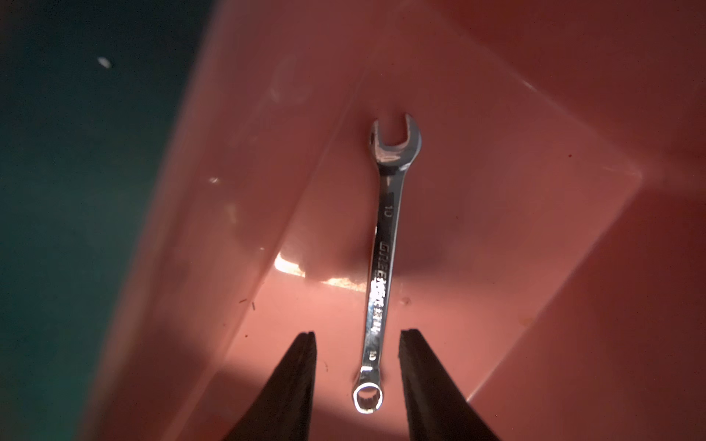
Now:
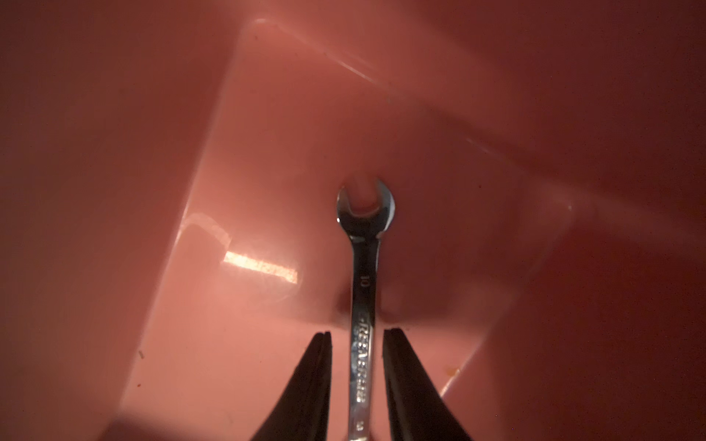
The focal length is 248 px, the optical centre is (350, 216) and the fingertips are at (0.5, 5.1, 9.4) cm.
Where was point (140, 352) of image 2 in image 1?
[253, 304]
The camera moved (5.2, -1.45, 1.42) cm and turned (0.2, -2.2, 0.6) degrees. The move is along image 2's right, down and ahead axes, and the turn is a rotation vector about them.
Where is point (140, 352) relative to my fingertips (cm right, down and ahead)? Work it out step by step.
Match in image 1: (253, 304)
Lens distortion: small
With the camera's turn undone = (253, 304) rotated by (-0.2, 2.2, -0.6) degrees = (265, 305)
Parallax in x = 265 − 140 = 125 px
Pixels from centre = 265 − 350 = -85 px
Depth = (focal length × move right − pixels from centre × move ahead) / parallax = (248 × 5.2 − (-85) × 1.42) / 125 = (1289.6 − (-120.7)) / 125 = 1410.3 / 125 = 11.3 cm
Right of the camera ≈ -9.6 cm
Down from the camera ≈ 5.8 cm
From the fingertips = (right, down, depth) − fingertips = (-9.6, 5.8, 11.3) − (0.5, 5.1, 9.4) = (-10.1, 0.7, 1.9) cm
Is that point where the fingertips would close? no
